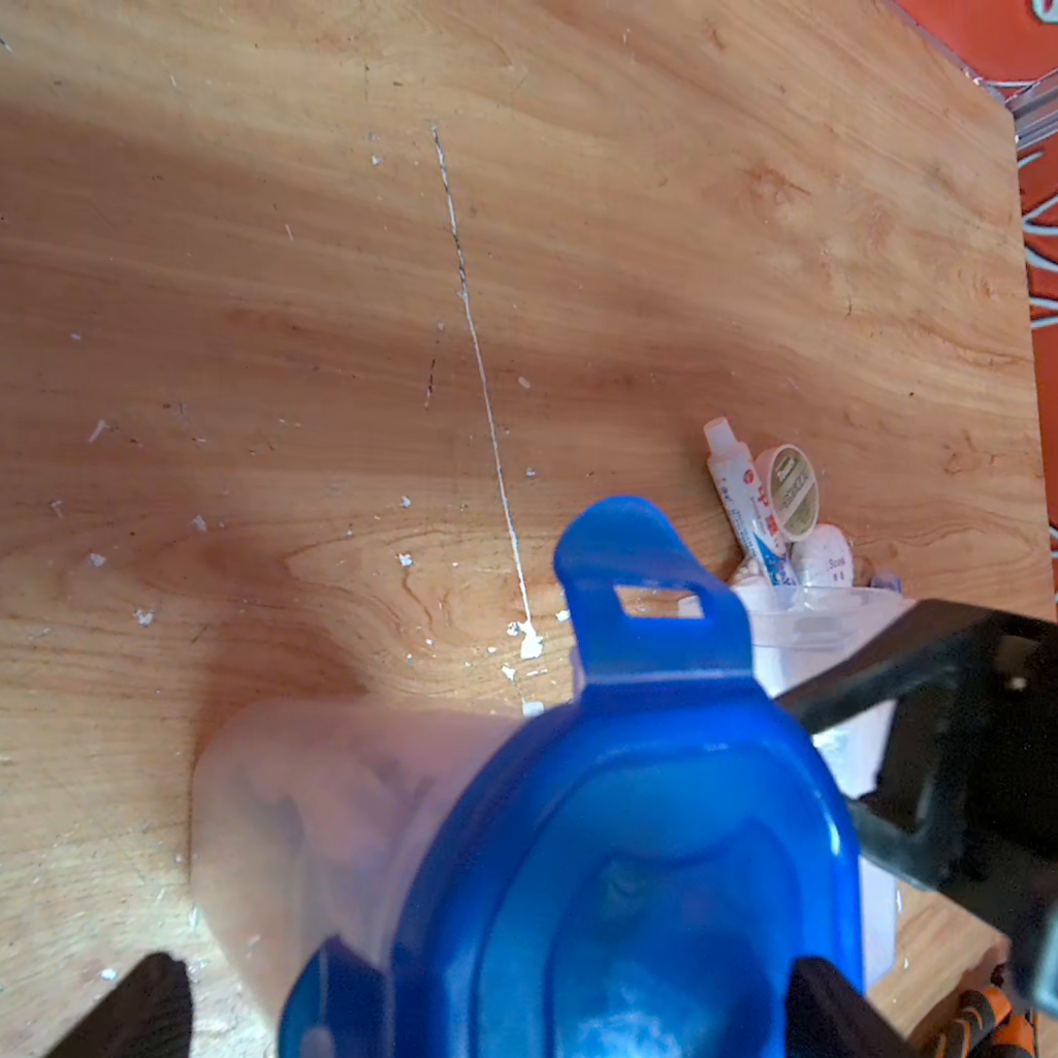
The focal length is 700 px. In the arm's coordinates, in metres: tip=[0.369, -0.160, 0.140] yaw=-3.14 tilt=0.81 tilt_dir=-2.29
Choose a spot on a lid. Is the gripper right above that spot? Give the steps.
Lid: pixel (619, 965)
Spot straight below the gripper: (497, 992)
Offset right in the image ≈ 0.006 m
Offset up in the image ≈ 0.007 m
Image right, in the arm's axes = (cos(yaw), sin(yaw)) = (cos(-3.14), sin(-3.14)) = (-1.000, -0.002)
Image up, in the arm's axes = (-sin(yaw), cos(yaw)) = (0.002, -1.000)
Move = offset right × image right + offset up × image up = 0.006 × (-1.000, -0.002) + 0.007 × (0.002, -1.000) = (-0.006, -0.007) m
Goal = tip + move = (0.369, -0.160) + (-0.006, -0.007) = (0.363, -0.167) m
Length of the move = √((-0.006)² + (-0.007)²) = 0.009 m
Lined up (within 0.02 m)? 0.009 < 0.02, so yes
